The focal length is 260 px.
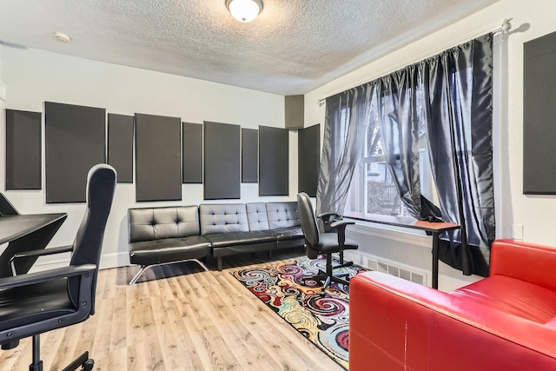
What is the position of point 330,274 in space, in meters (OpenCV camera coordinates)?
(0.56, 0.95, 2.77)

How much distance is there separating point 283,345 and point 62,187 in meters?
3.15

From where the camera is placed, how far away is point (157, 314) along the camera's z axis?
222cm

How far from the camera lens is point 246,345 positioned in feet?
5.90

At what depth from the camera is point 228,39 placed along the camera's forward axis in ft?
8.91

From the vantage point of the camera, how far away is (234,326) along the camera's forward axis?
203 centimetres

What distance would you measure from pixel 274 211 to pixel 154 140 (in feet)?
6.83

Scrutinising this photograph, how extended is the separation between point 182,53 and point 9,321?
289 centimetres

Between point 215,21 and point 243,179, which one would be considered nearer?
point 215,21

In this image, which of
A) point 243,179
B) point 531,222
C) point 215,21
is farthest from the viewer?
point 243,179

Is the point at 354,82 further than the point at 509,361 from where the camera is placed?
Yes

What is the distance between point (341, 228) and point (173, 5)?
99.3 inches

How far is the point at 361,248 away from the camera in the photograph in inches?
136

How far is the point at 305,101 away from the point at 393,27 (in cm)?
213

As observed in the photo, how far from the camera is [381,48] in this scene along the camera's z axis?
2.97 metres

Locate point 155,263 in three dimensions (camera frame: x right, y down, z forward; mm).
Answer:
(-1366, 869, 2873)

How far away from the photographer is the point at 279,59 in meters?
3.20

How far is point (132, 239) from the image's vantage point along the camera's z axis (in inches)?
128

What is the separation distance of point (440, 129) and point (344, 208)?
1584mm

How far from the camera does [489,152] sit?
85.6 inches

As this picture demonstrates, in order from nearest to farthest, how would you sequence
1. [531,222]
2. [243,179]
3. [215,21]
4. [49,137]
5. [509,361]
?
[509,361] → [531,222] → [215,21] → [49,137] → [243,179]

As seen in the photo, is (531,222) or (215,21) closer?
(531,222)

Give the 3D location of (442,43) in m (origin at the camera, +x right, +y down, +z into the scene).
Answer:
(1.65, -1.43, 2.59)
